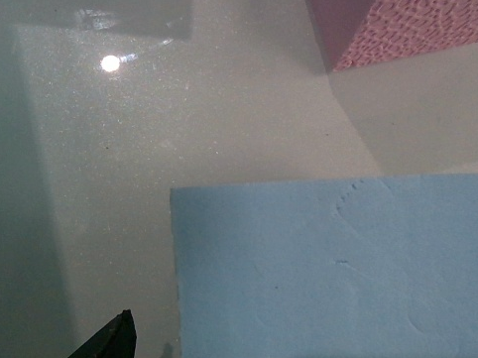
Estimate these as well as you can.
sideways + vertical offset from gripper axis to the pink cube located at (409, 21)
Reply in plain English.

The in-plane displacement between the gripper axis and the pink cube located at (409, 21) amounts to 3.6 cm right and 6.3 cm up.

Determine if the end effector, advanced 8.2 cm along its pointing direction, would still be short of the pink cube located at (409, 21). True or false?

False

